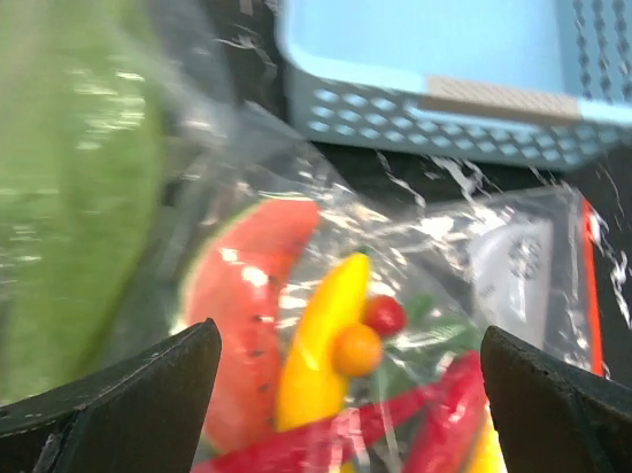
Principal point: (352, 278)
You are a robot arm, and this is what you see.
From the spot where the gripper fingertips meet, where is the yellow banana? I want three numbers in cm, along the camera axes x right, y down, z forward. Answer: (-1.4, 1.4, 7.3)
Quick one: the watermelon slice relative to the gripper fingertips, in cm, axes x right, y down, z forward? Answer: (-5.2, -0.3, 6.7)
